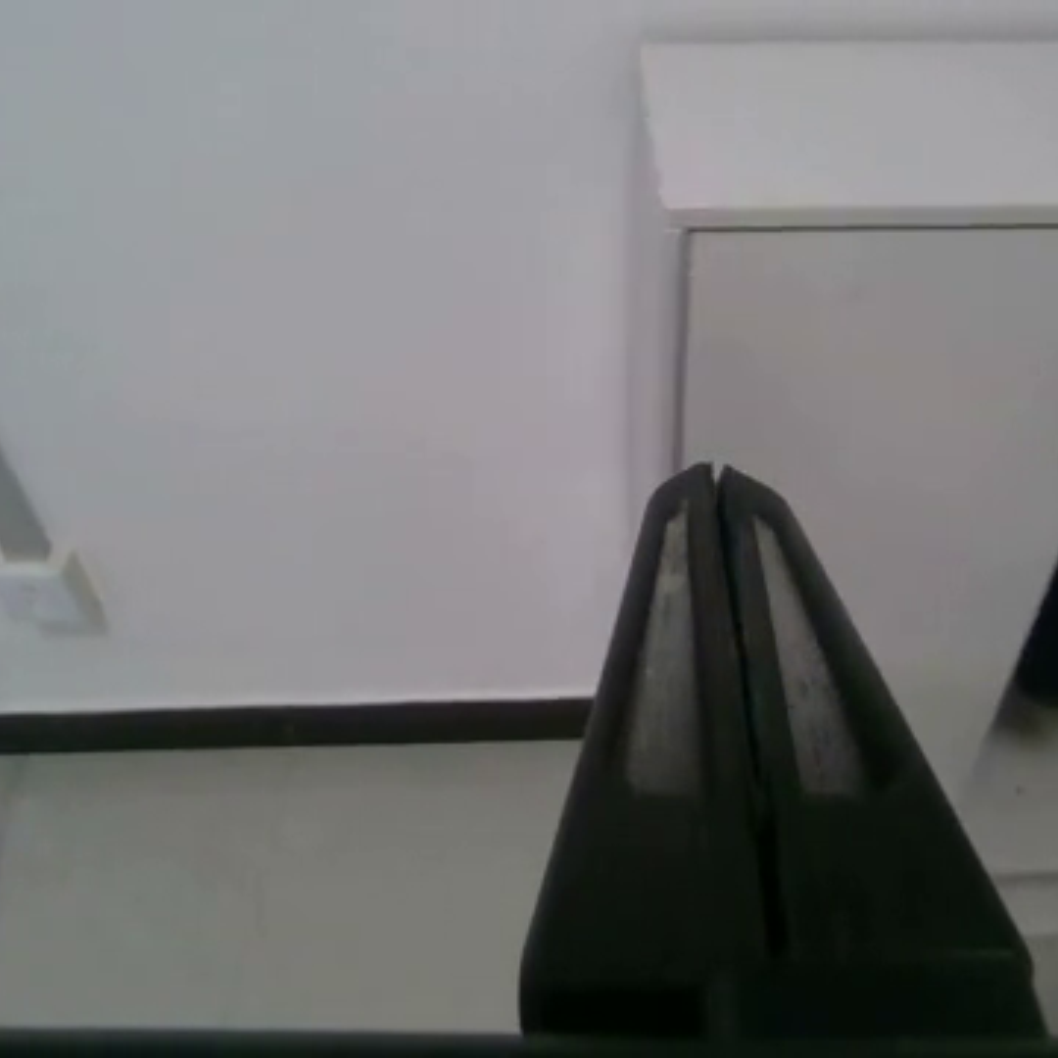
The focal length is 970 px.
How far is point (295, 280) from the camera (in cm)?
67.3
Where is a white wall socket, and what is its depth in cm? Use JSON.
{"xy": [42, 589], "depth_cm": 82.8}
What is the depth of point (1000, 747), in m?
0.88
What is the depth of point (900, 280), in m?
0.41
